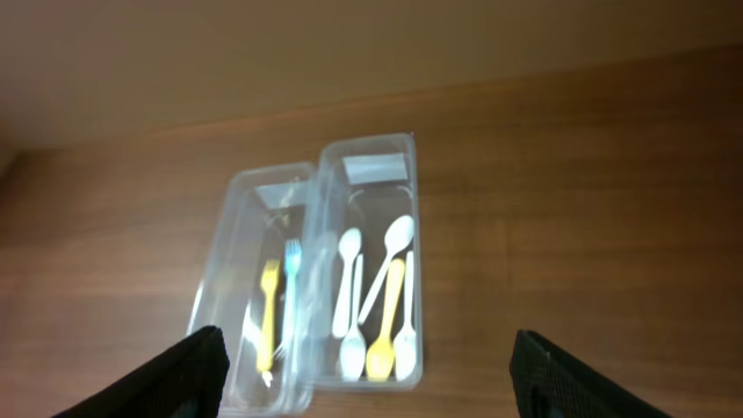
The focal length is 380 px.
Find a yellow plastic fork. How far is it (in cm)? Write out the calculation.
Position in the image: (269, 279)
Endpoints: (263, 371), (271, 261)
Apparent span = √((271 − 263)² + (371 − 261)²) = 110 px
Physical span ≈ 15.6 cm
Distance from the camera = focal length × physical span ÷ apparent span = 380 × 15.6 ÷ 110 = 53.9 cm
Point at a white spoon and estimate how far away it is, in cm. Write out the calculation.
Position in the image: (398, 237)
Endpoints: (359, 314), (409, 215)
Apparent span = √((409 − 359)² + (314 − 215)²) = 111 px
Physical span ≈ 15.7 cm
Distance from the camera = focal length × physical span ÷ apparent span = 380 × 15.7 ÷ 111 = 53.7 cm
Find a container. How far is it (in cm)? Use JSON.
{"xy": [295, 201], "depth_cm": 59.3}
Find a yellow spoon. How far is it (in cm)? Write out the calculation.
Position in the image: (380, 354)
Endpoints: (378, 380), (391, 262)
Apparent span = √((391 − 378)² + (380 − 262)²) = 119 px
Physical span ≈ 14.7 cm
Distance from the camera = focal length × physical span ÷ apparent span = 380 × 14.7 ÷ 119 = 46.9 cm
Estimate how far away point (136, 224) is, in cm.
68.8
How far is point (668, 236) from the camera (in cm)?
46.0
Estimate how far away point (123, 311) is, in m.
0.588
